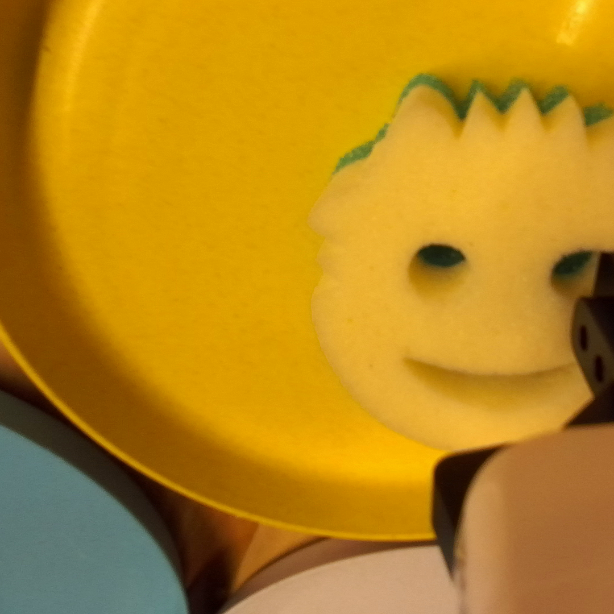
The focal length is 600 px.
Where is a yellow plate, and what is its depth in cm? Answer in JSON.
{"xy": [183, 261], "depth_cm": 19.0}
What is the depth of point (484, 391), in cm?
16.8
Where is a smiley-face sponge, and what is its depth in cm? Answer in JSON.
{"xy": [490, 312], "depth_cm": 15.5}
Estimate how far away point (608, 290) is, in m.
0.15
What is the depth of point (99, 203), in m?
0.18
